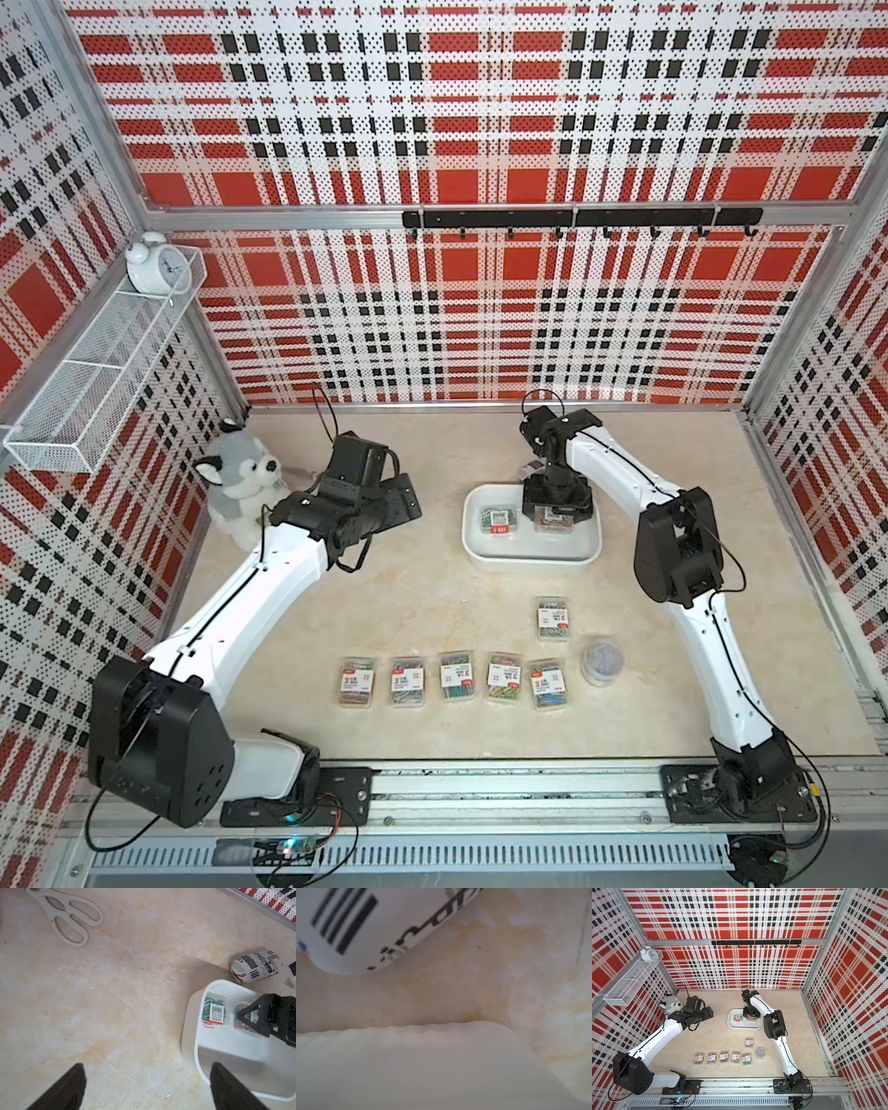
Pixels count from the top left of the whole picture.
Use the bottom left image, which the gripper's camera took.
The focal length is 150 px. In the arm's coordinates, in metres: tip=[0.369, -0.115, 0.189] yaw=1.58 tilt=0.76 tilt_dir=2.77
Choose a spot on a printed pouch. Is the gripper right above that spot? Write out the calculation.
Printed pouch: pixel (256, 966)
Spot straight below the gripper: (112, 1039)
Error right in the picture ≈ 0.308 m
Error up in the picture ≈ 0.140 m
Picture right, in the arm's axes = (cos(yaw), sin(yaw)) = (cos(1.58), sin(1.58)) = (-0.009, 1.000)
Picture up, in the arm's axes = (-sin(yaw), cos(yaw)) = (-1.000, -0.009)
Move = error right × picture right + error up × picture up = 0.308 × (-0.009, 1.000) + 0.140 × (-1.000, -0.009) = (-0.143, 0.307) m
Target = tip + move = (0.369, -0.115) + (-0.143, 0.307) = (0.226, 0.192) m
Distance to move = √((-0.143)² + 0.307²) = 0.339 m
Lined up (within 0.02 m)? 0.339 ≥ 0.02, so no
